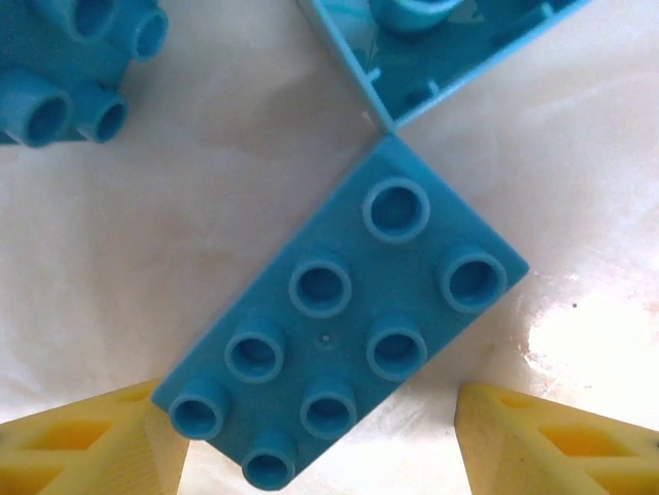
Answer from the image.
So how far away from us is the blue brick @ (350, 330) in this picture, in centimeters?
Around 6.9 centimeters.
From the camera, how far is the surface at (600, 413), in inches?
The camera is 3.6 inches from the surface at (600, 413).
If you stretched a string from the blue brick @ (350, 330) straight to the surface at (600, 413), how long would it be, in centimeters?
Somewhere around 6.8 centimeters.
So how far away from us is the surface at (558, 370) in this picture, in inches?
I'd say 3.5 inches.
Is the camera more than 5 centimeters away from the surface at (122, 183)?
Yes
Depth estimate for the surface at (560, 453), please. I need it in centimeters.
Its depth is about 6.1 centimeters.
